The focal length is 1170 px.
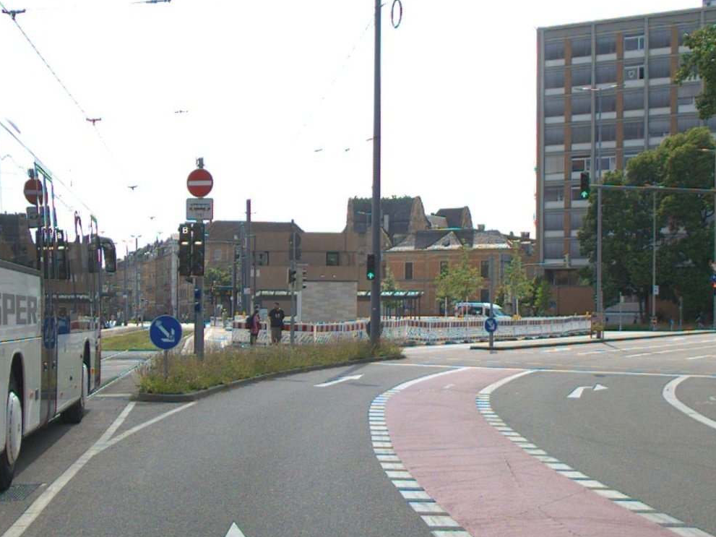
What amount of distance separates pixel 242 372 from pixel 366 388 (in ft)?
9.12

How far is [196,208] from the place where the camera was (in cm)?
2495

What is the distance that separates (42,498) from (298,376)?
62.2 ft

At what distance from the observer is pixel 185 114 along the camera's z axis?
81.2ft

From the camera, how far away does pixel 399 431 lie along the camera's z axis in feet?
53.1

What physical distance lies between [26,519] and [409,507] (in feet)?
10.3

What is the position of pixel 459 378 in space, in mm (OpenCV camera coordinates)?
(2500, 2605, 29078)

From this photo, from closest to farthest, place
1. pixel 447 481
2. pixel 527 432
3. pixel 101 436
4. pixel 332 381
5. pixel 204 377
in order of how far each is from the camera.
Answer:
pixel 447 481 → pixel 101 436 → pixel 527 432 → pixel 204 377 → pixel 332 381

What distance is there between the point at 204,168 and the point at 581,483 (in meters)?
15.2

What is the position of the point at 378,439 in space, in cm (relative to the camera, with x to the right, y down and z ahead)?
(27, 212, 1517)

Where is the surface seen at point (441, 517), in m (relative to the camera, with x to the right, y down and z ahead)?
(0.66, 1.88, 9.25)

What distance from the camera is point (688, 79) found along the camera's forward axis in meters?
34.0

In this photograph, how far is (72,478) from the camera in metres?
10.7

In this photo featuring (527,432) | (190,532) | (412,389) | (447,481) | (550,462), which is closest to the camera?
(190,532)

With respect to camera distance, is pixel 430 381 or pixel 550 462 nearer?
pixel 550 462

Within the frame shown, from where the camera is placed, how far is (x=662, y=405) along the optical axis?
2260cm

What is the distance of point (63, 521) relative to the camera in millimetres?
8397

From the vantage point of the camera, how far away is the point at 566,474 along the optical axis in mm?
12128

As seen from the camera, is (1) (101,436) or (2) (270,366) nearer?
(1) (101,436)

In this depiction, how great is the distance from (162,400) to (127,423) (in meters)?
3.67

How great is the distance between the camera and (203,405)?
66.1 ft

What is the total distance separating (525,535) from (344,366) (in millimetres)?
24741

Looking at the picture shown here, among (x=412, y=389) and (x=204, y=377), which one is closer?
(x=204, y=377)
